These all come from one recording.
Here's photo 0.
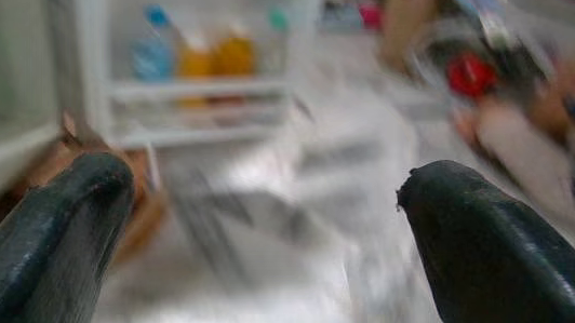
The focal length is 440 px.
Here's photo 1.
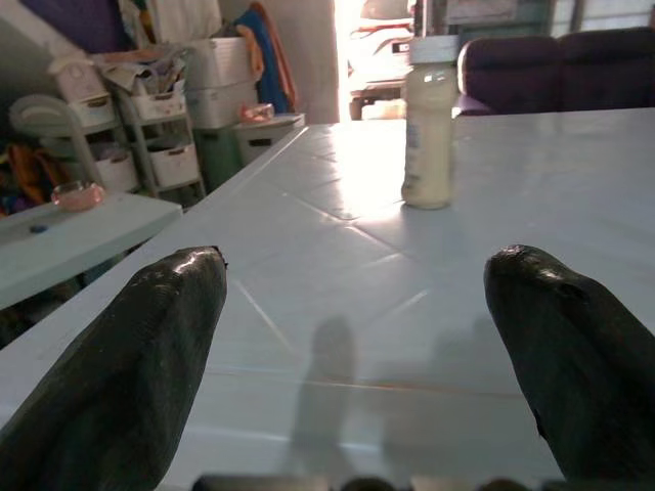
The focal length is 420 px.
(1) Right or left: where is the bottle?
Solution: right
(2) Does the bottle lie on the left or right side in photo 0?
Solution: left
